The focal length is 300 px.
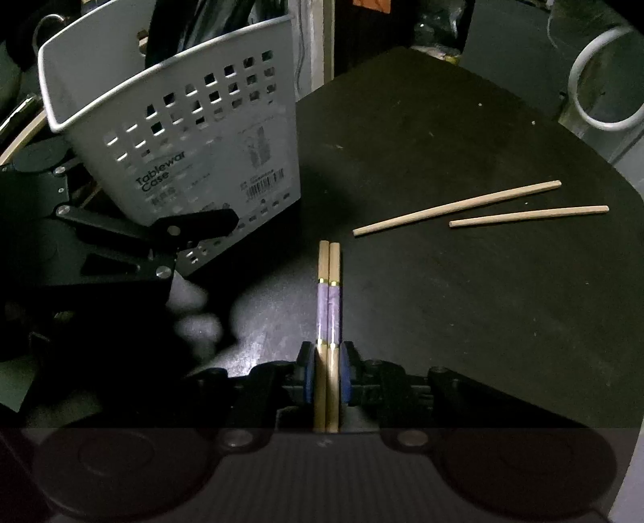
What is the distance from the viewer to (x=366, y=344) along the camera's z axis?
17.2 cm

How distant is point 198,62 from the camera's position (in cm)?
8.8

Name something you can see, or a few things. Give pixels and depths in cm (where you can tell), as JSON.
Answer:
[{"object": "metal ring", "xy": [604, 81]}, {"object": "case", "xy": [193, 133], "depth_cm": 11.5}, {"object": "black table", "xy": [442, 322], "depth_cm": 17.8}]

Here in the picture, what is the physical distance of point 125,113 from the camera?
84 millimetres

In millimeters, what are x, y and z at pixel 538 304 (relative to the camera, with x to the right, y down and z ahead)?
(159, 18, 182)

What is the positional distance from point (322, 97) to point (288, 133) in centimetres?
17.2

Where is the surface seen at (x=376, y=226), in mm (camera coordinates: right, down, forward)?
(36, -38, 204)

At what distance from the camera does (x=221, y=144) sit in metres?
0.130

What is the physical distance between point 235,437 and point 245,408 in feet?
0.048

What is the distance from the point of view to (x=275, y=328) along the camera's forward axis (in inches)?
6.91

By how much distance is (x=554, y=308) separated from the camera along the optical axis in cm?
18.0

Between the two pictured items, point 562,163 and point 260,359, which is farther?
point 562,163

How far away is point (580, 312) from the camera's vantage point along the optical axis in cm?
17.7

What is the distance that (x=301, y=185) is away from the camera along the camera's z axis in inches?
8.82

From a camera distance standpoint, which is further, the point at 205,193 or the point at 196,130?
the point at 205,193

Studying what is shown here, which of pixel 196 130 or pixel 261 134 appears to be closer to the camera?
pixel 196 130

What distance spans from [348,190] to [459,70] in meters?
0.328

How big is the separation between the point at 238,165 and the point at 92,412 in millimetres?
192
